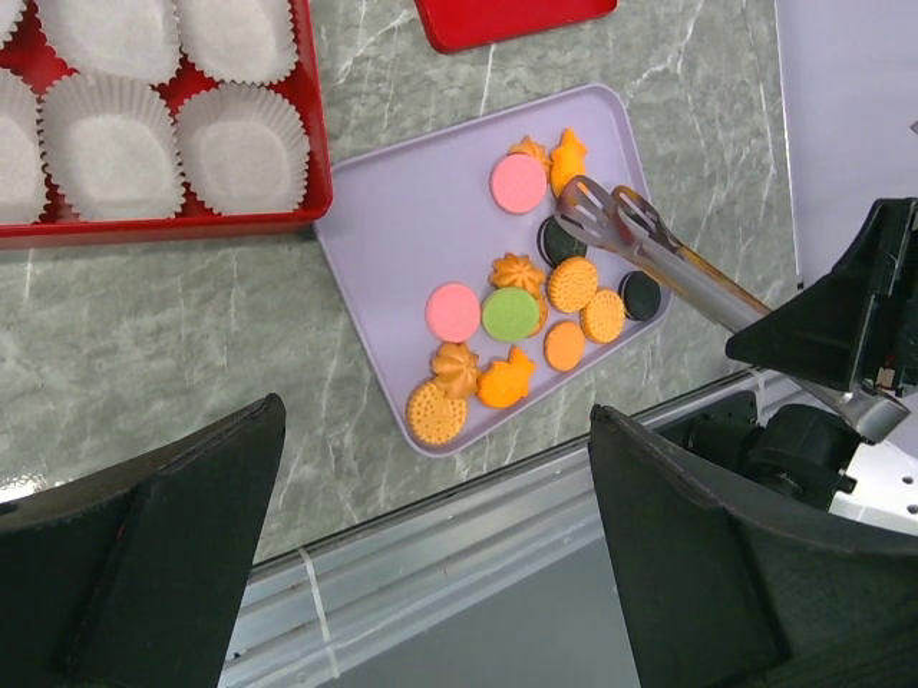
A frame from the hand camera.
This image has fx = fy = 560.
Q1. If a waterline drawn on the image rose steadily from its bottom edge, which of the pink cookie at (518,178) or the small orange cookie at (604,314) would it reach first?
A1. The small orange cookie.

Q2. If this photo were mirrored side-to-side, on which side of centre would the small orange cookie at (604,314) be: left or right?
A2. Left.

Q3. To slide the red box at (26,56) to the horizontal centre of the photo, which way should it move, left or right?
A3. Right.

